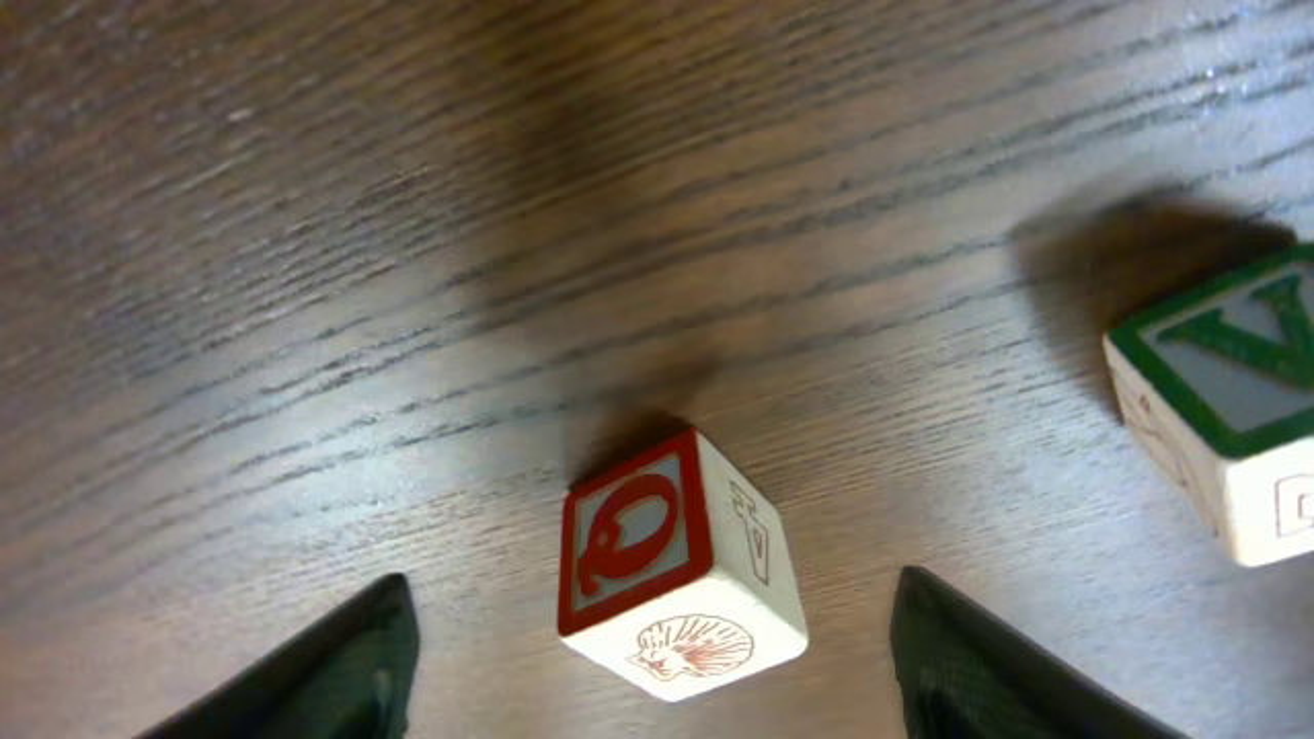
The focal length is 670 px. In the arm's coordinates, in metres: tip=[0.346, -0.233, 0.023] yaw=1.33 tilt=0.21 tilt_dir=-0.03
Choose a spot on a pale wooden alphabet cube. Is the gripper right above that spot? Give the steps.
Pale wooden alphabet cube: at (678, 606)
Where the gripper would land: (650, 587)
Gap right in the image ~ 0.004 m
Gap up in the image ~ 0.000 m
Image right, in the arm's axes = (cos(yaw), sin(yaw)) = (cos(1.33), sin(1.33)) = (0.238, 0.971)
Image up, in the arm's axes = (-sin(yaw), cos(yaw)) = (-0.971, 0.238)
Move = gap right * image right + gap up * image up = 0.004 * (0.238, 0.971) + 0.000 * (-0.971, 0.238) = (0.001, 0.004) m
Goal = tip + move = (0.346, -0.233) + (0.001, 0.004) = (0.347, -0.229) m
Distance to move = sqrt(0.001**2 + 0.004**2) = 0.004 m
Lined up (within 0.02 m)? 0.004 < 0.02, so yes
